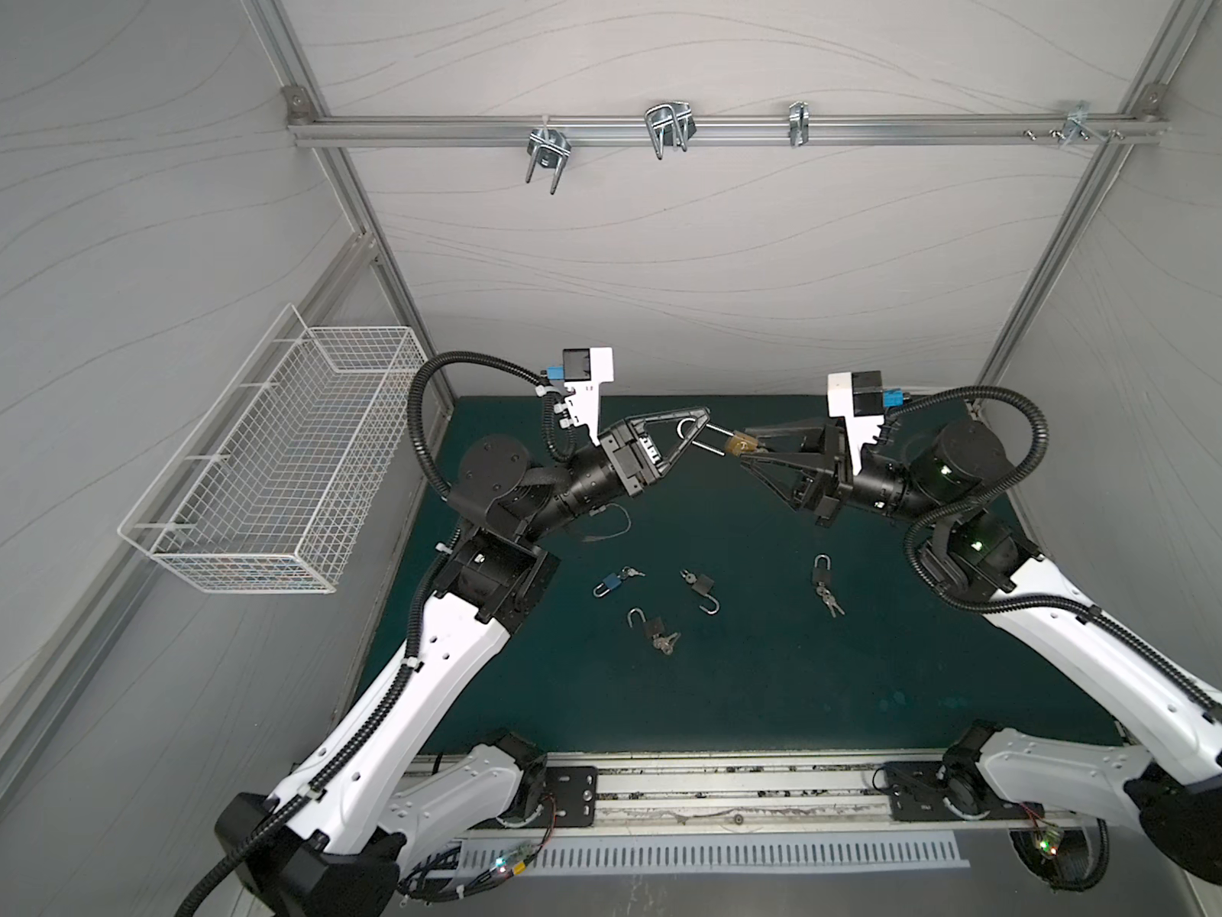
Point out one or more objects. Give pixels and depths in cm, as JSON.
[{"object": "black padlock open shackle", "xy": [703, 584], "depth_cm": 95.1}, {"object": "metal hook bracket", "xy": [1076, 122], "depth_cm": 78.4}, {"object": "white wire basket", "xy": [281, 477], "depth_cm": 70.4}, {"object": "white slotted cable duct", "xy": [478, 855], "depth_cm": 71.3}, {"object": "black padlock with keys", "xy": [655, 627], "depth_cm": 90.3}, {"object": "aluminium base rail", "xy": [555, 792], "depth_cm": 74.8}]
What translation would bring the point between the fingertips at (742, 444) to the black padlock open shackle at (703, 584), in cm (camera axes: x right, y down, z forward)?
-3.2, 23.4, 39.6
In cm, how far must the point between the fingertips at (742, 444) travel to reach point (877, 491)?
13.5
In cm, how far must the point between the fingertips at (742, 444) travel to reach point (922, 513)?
18.2
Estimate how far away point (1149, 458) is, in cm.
82.2
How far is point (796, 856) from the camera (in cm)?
71.3
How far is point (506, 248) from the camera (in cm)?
100.2
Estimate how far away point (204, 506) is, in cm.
60.7
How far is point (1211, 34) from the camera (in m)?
0.73
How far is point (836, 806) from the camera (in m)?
0.75
